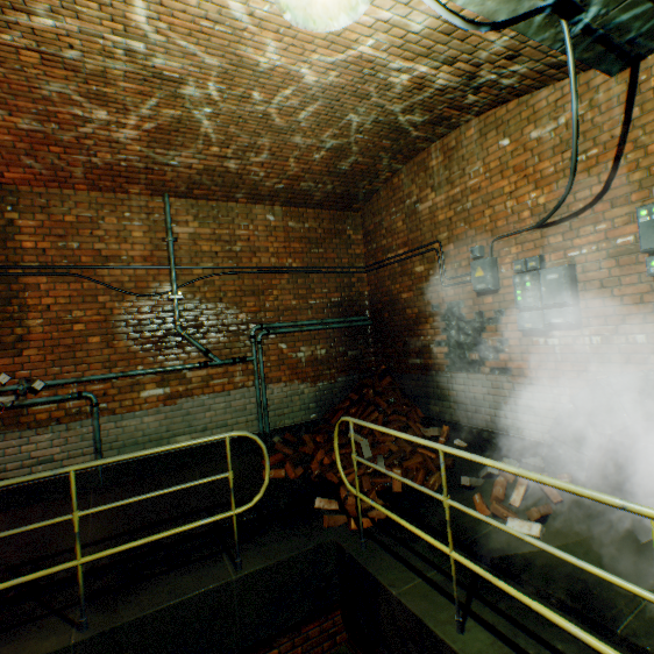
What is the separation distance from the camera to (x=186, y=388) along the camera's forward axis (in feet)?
18.4

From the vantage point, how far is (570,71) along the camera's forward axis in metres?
2.70

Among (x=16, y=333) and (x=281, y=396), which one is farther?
(x=281, y=396)

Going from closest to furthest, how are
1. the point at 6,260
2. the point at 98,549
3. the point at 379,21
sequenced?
1. the point at 379,21
2. the point at 98,549
3. the point at 6,260

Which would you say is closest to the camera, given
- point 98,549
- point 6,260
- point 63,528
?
point 98,549

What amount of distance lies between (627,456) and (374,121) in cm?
458

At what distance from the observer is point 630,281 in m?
3.37

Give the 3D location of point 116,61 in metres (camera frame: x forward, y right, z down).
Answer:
(3.31, -1.85, -2.35)

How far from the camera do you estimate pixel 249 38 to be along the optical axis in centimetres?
310

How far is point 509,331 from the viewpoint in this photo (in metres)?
4.52

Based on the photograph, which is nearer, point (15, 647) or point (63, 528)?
point (15, 647)

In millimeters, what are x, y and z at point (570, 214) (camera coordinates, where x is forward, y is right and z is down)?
(3777, 2521, -1162)

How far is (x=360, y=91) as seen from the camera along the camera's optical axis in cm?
397

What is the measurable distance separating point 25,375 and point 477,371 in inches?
229

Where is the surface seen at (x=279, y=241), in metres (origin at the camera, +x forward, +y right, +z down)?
(6.43, -0.81, -1.48)

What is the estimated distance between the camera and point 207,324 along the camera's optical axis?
5.81 metres

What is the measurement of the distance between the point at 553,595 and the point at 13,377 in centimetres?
606

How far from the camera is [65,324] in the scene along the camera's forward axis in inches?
196

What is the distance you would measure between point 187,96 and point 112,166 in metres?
1.68

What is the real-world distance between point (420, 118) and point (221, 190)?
9.99 feet

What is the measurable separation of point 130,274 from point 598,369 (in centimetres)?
589

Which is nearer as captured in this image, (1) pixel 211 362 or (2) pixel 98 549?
(2) pixel 98 549

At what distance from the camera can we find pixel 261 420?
6.01 m
